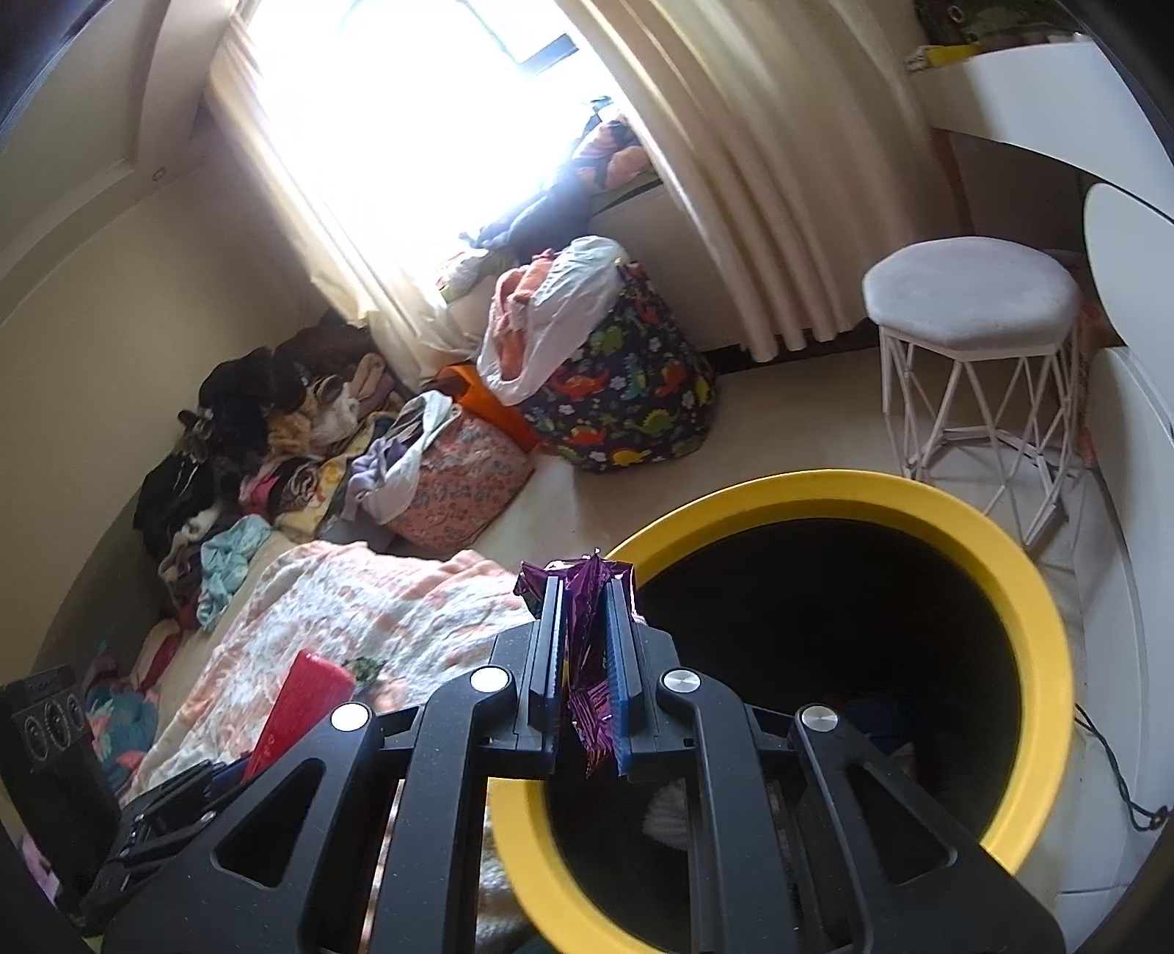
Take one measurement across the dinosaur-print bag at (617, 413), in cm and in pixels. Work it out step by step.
Physical span ≈ 48.6 cm
Endpoints: (579, 467), (678, 328)
Apparent span = sqrt((678 - 579)^2 + (467 - 328)^2) = 171 px
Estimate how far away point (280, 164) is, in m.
1.214
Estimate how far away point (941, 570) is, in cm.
16.9
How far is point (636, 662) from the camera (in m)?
0.086
